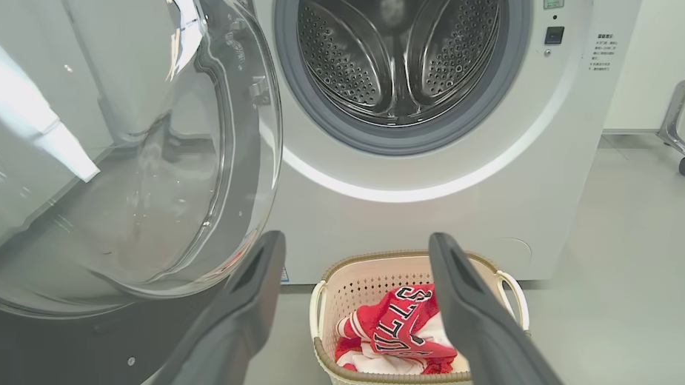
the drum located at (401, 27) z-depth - 77.0 cm
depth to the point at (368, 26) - 77.7 cm
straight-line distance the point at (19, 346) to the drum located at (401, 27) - 77.5 cm
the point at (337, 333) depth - 55.9 cm
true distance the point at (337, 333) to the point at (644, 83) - 109.2 cm
